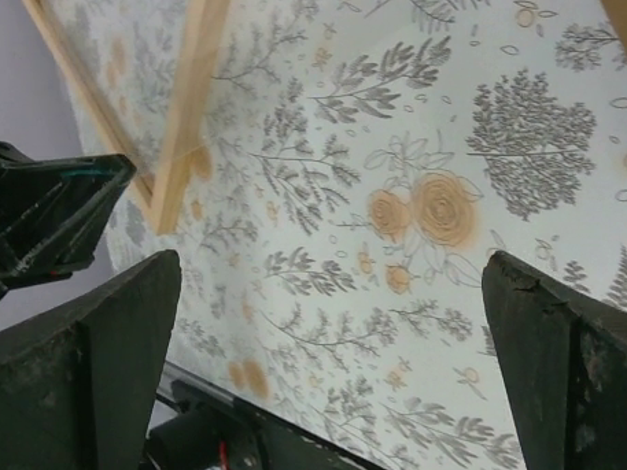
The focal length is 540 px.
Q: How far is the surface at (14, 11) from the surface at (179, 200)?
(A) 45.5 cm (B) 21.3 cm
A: A
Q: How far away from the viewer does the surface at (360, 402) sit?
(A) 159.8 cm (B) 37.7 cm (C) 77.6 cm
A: B
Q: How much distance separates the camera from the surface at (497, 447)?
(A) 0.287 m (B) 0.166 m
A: A
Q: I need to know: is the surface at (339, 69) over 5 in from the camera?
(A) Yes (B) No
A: A
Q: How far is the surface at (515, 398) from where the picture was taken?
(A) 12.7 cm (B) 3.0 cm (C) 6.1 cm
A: A
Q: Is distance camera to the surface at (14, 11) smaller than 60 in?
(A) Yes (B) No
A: A
